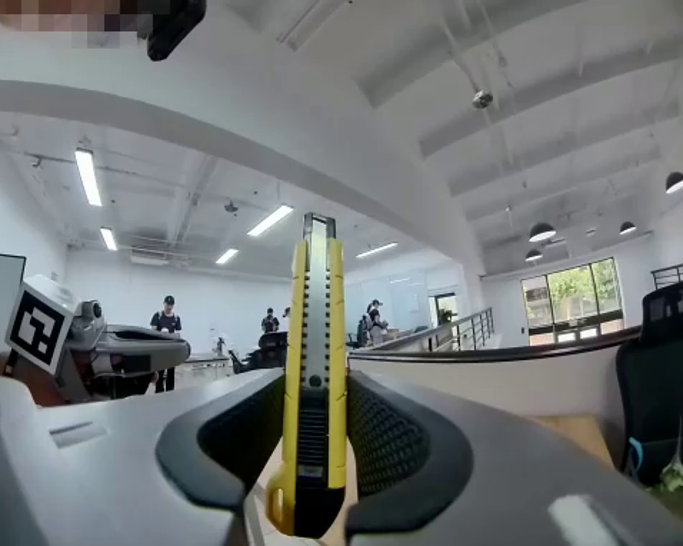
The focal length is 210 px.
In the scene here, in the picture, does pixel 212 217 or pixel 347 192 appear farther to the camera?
pixel 212 217

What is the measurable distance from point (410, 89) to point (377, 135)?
2.959 ft

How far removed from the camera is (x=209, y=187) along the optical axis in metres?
3.342

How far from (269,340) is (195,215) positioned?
3.818m

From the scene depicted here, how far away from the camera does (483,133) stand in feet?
9.393

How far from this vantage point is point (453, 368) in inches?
36.19

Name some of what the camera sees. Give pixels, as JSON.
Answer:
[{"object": "knife", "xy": [312, 342]}]

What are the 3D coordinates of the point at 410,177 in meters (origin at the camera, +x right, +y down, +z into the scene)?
(0.915, -1.227, 2.642)

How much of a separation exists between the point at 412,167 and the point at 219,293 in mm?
6102

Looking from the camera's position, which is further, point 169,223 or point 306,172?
point 169,223

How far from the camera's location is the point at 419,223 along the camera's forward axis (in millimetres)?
2480

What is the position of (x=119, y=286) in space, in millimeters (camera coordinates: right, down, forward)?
(-5968, 385, 4110)

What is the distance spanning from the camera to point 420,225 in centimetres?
251.6

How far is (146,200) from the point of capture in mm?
3043

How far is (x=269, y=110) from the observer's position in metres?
1.109

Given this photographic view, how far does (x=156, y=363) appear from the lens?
0.170 m

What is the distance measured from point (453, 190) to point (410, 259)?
2.391 metres

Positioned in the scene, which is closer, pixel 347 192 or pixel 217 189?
pixel 347 192
